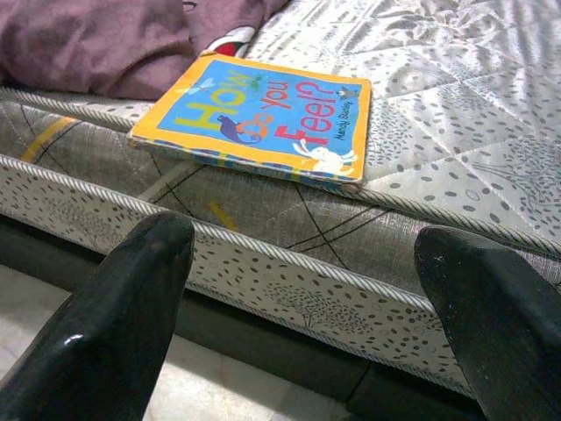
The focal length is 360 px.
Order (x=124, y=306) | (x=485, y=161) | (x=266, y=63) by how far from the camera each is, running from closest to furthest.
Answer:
(x=124, y=306) < (x=485, y=161) < (x=266, y=63)

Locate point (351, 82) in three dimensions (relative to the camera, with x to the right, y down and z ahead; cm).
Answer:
(7.5, -13.8, 37.9)

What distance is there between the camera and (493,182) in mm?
287

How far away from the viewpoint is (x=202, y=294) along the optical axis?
45.1 cm

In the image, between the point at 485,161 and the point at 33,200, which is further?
the point at 33,200

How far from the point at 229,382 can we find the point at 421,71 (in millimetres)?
529

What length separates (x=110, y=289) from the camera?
62mm

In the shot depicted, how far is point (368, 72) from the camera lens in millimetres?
406

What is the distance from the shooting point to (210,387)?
1.858ft

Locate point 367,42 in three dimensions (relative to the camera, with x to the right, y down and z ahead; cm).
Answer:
(11.2, -22.0, 46.1)

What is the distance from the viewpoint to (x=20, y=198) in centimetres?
44.7

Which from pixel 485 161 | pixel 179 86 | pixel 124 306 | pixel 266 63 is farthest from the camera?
pixel 266 63

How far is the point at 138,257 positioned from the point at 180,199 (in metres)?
0.266

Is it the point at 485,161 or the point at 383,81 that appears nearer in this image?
the point at 485,161

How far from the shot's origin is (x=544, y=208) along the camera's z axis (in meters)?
0.270

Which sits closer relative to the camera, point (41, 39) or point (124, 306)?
point (124, 306)

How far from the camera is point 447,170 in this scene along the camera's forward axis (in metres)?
0.296

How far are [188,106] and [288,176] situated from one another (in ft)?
0.411

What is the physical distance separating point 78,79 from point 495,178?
0.396 metres

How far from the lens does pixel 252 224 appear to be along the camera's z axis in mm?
310

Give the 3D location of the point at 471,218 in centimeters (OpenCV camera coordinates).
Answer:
(13.9, 0.6, 26.0)

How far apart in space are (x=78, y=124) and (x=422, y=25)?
0.468m

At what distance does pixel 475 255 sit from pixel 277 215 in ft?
0.740
